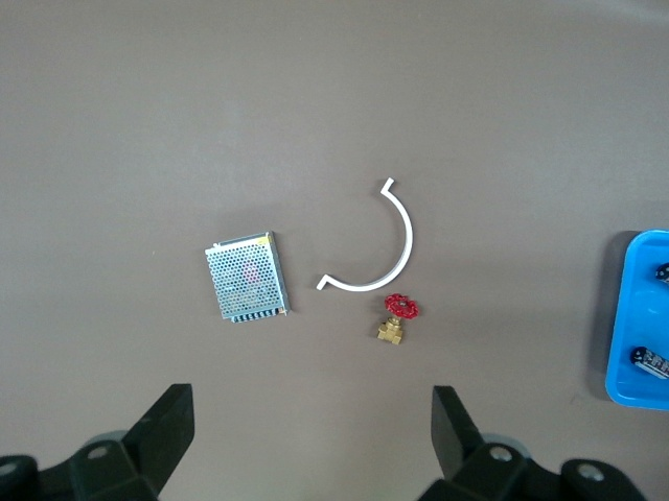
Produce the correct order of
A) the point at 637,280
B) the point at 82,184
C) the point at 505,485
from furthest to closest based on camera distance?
1. the point at 82,184
2. the point at 637,280
3. the point at 505,485

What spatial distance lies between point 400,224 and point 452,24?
29.8cm

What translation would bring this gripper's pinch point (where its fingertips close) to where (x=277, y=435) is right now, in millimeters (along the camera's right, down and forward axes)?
(-90, 240, 508)

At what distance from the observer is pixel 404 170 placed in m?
0.61

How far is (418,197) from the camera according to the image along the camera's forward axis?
61.2 cm

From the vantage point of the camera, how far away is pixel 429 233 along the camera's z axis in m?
0.62

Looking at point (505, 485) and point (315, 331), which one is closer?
point (505, 485)

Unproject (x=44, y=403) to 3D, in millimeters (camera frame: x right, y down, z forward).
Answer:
(-507, 257, 694)

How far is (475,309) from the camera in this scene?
626mm

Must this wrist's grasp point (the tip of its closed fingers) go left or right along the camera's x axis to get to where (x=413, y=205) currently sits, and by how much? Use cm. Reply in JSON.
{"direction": "right", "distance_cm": 12.5}

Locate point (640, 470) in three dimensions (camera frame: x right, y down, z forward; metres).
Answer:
(0.478, 0.341, 0.637)

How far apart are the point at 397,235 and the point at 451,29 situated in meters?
0.31

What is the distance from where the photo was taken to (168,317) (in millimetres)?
662

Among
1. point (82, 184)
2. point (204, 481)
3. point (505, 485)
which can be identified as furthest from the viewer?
point (204, 481)

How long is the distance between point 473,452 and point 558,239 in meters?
0.58

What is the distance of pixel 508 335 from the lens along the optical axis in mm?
627

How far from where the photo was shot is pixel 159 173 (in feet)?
2.08

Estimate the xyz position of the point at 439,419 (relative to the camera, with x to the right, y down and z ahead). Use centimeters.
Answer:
(3.5, 5.7, 13.9)

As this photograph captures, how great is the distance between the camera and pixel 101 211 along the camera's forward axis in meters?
0.65

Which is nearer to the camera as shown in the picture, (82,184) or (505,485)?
(505,485)

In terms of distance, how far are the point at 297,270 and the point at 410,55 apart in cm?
36.3

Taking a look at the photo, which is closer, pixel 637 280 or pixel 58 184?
pixel 637 280

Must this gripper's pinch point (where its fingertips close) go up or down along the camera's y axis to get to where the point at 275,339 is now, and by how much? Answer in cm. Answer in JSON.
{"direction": "down", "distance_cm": 7.5}

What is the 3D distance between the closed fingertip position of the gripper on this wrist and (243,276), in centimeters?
46.5

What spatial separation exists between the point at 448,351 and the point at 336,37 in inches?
19.98

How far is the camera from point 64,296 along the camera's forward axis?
2.196ft

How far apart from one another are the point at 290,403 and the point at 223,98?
1.625ft
